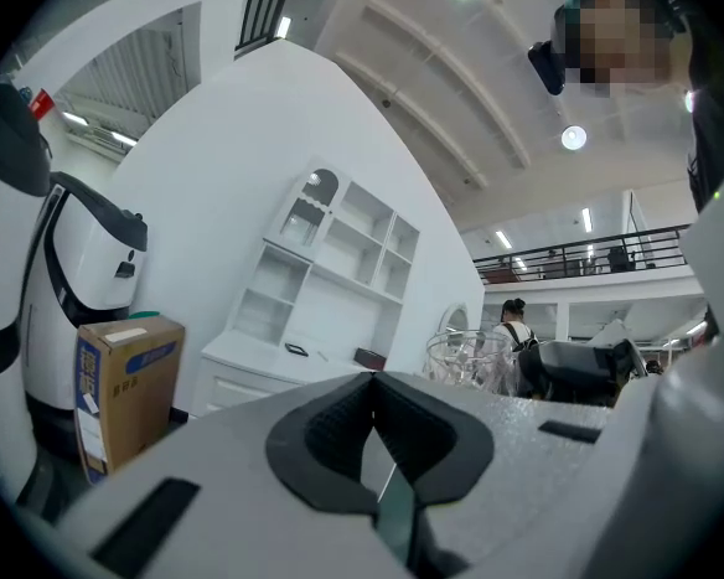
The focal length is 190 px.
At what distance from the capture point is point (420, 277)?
176.1 cm

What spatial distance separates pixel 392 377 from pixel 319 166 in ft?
4.231

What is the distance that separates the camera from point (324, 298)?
1.305m

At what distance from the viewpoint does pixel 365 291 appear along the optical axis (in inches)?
52.02

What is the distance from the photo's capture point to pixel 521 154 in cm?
336.3

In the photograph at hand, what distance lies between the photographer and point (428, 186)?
6.307 feet

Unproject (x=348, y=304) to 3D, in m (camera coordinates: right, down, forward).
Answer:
(-0.097, 0.112, 1.396)

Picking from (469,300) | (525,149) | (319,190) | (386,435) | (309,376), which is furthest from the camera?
(525,149)

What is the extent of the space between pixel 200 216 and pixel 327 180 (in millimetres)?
851

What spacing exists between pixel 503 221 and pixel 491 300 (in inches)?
85.79

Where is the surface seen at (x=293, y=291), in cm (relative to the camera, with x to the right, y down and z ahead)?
(-42.1, 1.7, 111.5)

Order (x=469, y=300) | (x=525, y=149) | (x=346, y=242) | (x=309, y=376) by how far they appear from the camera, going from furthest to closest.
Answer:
(x=525, y=149)
(x=469, y=300)
(x=346, y=242)
(x=309, y=376)

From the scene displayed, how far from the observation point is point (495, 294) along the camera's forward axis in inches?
150.49

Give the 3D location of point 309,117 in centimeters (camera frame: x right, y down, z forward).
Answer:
(-47.9, -151.1, 126.0)

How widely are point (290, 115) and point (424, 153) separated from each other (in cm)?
443.4

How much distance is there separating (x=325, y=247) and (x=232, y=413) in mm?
1321

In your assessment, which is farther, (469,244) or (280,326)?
(469,244)

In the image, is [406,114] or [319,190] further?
[406,114]

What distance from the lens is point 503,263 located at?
403.7cm

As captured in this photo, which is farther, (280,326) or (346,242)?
(346,242)

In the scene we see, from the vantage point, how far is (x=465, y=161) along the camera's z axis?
13.684 ft

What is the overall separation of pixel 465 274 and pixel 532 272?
277.9 cm

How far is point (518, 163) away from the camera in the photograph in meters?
3.631
